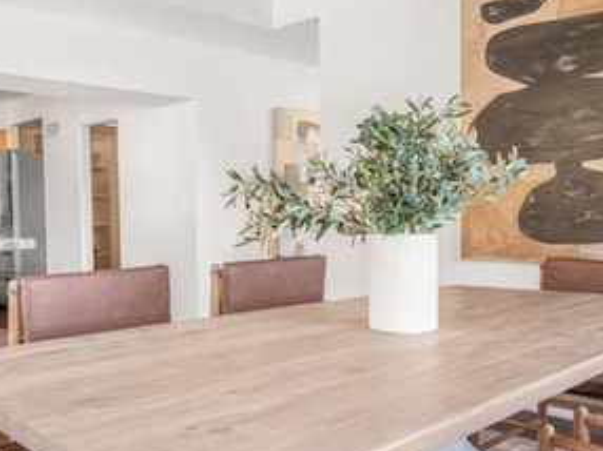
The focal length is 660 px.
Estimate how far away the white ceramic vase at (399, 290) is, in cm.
149.6
